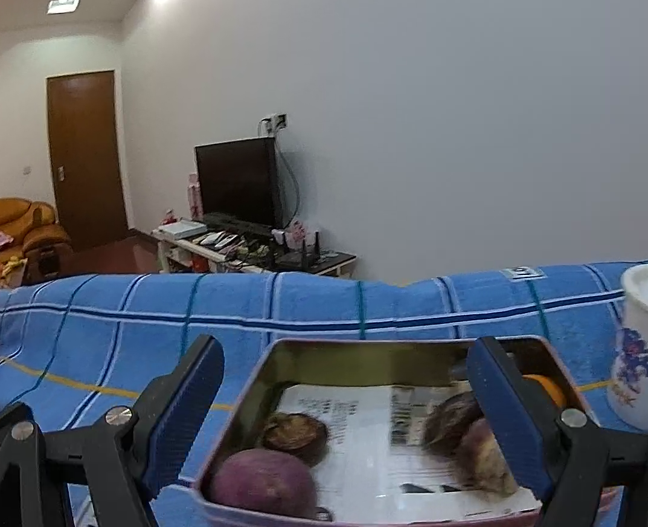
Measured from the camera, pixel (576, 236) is 0.97m away.
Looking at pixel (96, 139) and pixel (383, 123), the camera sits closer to pixel (383, 123).
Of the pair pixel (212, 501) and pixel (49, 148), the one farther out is pixel (49, 148).
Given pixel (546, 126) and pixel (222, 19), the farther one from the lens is pixel (222, 19).
